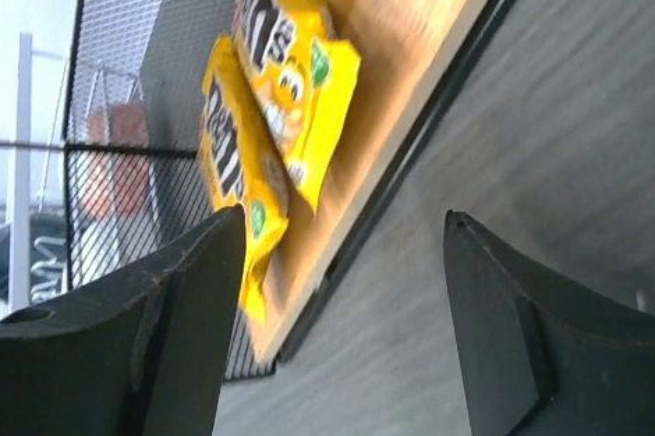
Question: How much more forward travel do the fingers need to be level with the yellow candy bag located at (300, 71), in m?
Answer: 0.063

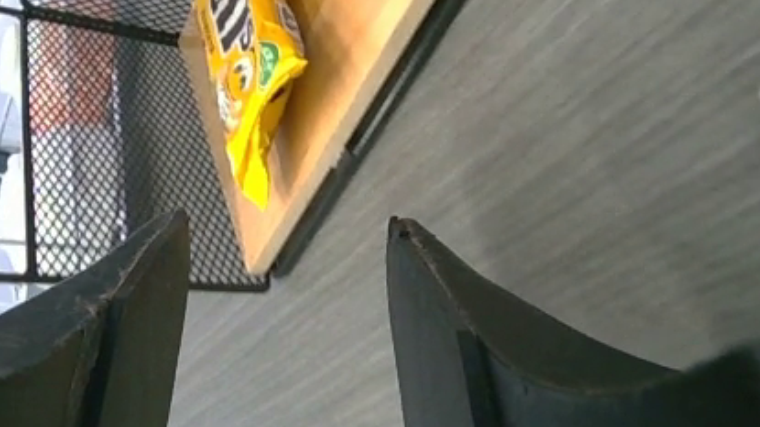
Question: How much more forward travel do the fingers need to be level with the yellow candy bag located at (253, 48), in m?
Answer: 0.103

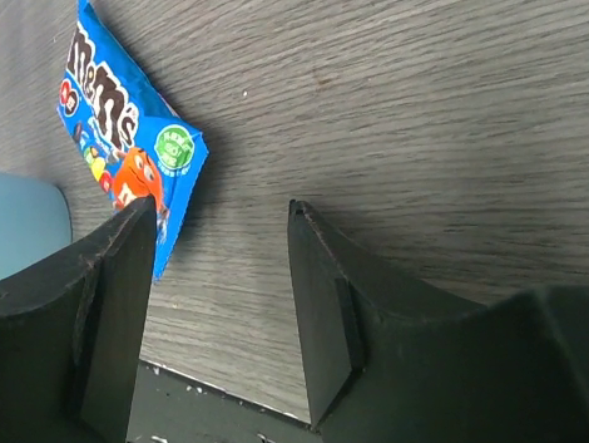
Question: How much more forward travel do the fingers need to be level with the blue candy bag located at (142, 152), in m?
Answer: 0.040

